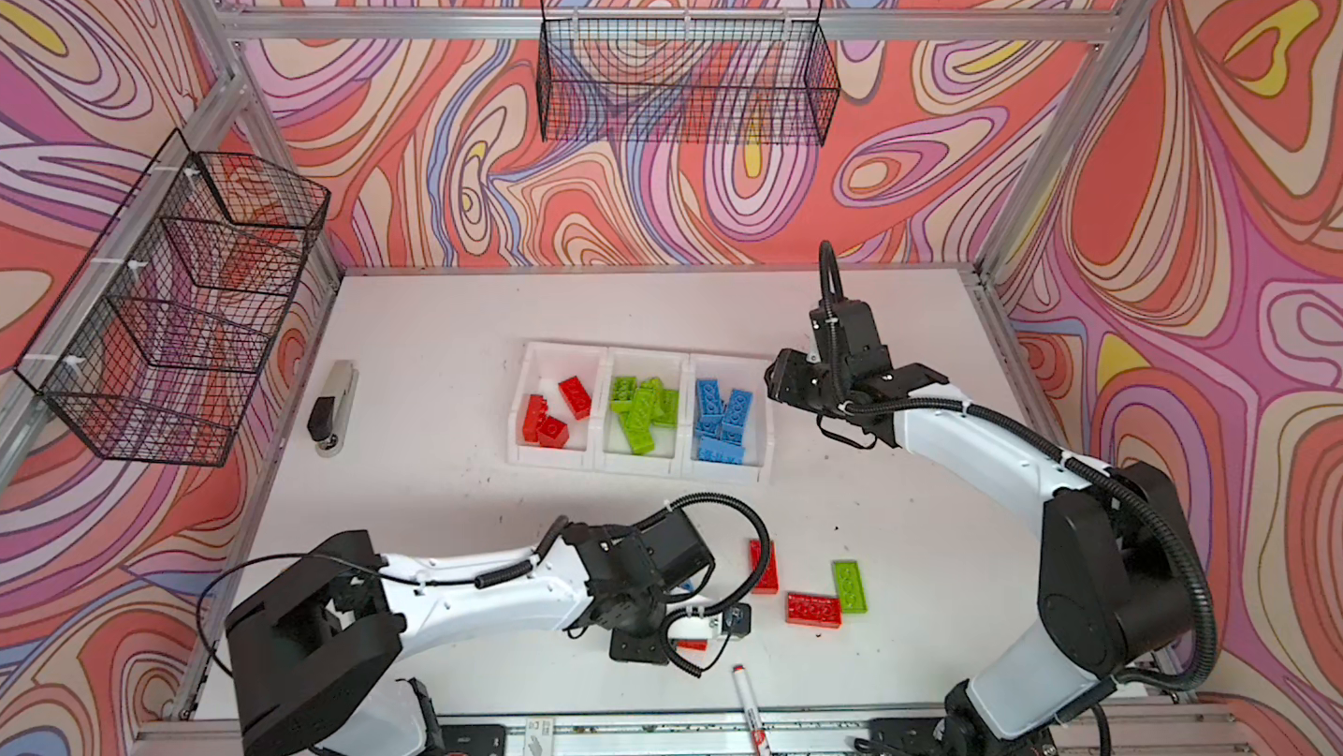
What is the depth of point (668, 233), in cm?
123.9
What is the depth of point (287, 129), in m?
1.050
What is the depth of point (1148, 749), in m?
0.773
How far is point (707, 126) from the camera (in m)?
1.081
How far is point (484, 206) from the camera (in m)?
1.183
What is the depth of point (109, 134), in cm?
73.5
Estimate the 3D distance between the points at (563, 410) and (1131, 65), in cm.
93.0
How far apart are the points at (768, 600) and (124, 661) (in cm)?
73.5
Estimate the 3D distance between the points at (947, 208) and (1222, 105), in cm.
44.0
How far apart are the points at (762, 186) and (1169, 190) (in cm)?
55.2
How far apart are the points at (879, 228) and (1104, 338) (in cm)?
39.7
